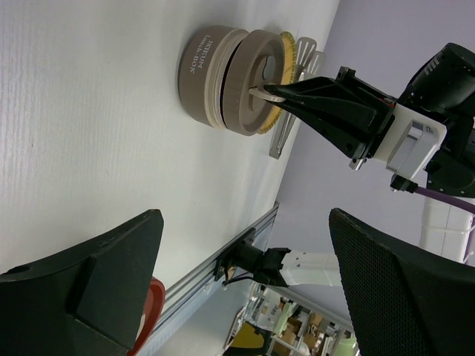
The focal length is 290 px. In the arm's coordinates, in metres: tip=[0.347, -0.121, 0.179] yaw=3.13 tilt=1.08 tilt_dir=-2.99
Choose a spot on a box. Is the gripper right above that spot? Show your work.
Box: at (223, 81)
Spot straight below the gripper: (47, 135)
Offset right in the picture ≈ 0.154 m
Offset up in the picture ≈ -0.008 m, after correcting for the viewing angle (in raw pixels, the point is above the landing spot)
Picture right, in the arm's axes = (cos(yaw), sin(yaw)) = (cos(3.13), sin(3.13)) = (-1.000, 0.012)
Picture up, in the arm's axes = (-sin(yaw), cos(yaw)) = (-0.012, -1.000)
Move = offset right × picture right + offset up × picture up = 0.154 × (-1.000, 0.012) + (-0.008) × (-0.012, -1.000) = (-0.154, 0.010) m
Goal = tip + move = (0.347, -0.121) + (-0.154, 0.010) = (0.193, -0.111) m
Distance to move = √((-0.154)² + 0.010²) = 0.154 m
Lined up (within 0.02 m)? 0.154 ≥ 0.02, so no
